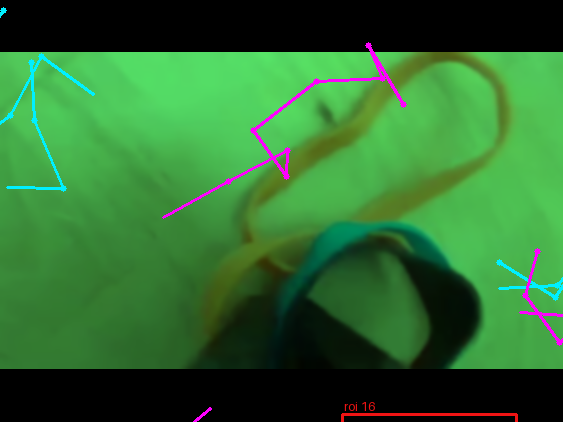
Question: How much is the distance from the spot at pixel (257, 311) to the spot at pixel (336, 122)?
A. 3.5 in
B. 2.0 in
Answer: B

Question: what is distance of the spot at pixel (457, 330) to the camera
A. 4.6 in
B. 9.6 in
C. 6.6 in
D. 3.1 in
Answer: A

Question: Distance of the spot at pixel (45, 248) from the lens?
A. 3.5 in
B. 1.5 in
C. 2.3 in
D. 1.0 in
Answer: A

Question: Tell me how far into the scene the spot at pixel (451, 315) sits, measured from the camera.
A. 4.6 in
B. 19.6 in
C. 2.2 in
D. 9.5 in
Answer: A

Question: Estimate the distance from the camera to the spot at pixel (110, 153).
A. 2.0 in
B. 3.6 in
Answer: B

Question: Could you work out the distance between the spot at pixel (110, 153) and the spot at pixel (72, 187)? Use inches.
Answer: 0.4 in

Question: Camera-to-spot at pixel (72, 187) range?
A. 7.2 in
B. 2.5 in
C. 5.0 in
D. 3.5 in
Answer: D

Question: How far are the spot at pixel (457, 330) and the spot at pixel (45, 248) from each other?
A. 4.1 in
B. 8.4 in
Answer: A

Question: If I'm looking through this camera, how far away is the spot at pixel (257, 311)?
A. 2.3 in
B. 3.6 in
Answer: B

